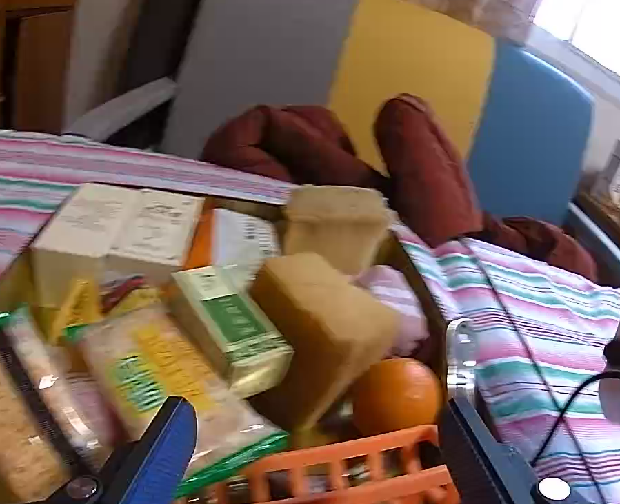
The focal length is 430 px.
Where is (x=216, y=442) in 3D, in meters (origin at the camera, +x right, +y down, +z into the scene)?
(-0.038, 0.077, 0.158)

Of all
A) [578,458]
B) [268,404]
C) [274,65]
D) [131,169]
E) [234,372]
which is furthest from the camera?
[274,65]

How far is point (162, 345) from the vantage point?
7.46 inches

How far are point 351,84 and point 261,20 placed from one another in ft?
0.90

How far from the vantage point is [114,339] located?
186mm

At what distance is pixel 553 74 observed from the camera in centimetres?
98.5

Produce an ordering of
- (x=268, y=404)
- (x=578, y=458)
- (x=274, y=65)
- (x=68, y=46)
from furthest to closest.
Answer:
1. (x=68, y=46)
2. (x=274, y=65)
3. (x=578, y=458)
4. (x=268, y=404)

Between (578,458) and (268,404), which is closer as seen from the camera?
(268,404)

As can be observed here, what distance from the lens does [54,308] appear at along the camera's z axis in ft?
0.81

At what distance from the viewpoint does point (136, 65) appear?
1.01 metres

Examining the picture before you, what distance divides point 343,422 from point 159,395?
0.12 meters

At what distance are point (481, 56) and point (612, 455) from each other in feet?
3.25

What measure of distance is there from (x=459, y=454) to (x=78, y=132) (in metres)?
0.69

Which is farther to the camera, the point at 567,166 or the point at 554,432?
the point at 567,166

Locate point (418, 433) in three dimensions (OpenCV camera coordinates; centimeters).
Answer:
(5.1, 8.5, 18.4)

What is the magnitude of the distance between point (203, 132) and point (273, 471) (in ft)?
3.13

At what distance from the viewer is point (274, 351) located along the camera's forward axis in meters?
0.19

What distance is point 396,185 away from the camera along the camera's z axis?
539 millimetres

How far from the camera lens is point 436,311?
0.28 m

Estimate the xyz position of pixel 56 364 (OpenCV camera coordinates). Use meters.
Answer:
(-0.112, 0.047, 0.158)

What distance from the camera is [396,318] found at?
23.2 centimetres

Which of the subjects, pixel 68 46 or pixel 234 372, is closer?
pixel 234 372

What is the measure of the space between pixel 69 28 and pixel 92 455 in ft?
4.64
